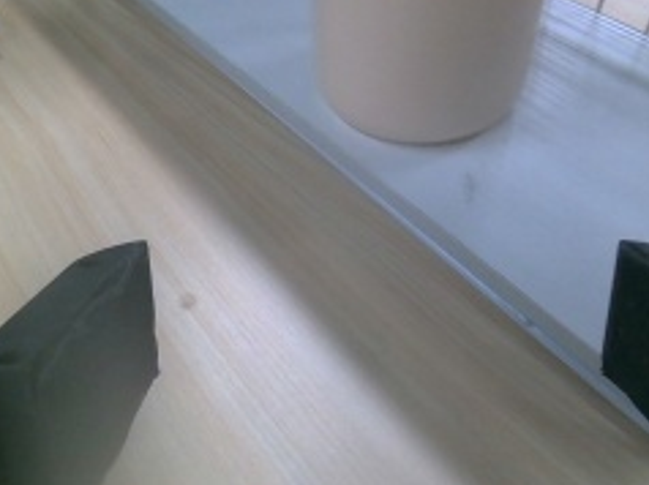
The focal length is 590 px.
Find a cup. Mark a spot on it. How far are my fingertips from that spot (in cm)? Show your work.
Where the fingertips would meet: at (372, 282), depth: about 11.2 cm
Cup: at (429, 12), depth: about 17.9 cm
Ahead = object depth - fingertip depth = 17.9 - 11.2 = 6.7 cm
Right of the fingertips: about 2.3 cm
Down from the fingertips: about -7.7 cm
Total distance = sqrt(ahead^2 + right^2 + down^2) = sqrt(6.7^2 + 2.3^2 + (-7.7)^2) = 10.5 cm
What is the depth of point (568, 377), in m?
0.18
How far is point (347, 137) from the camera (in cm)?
22.7
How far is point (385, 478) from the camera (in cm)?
16.2
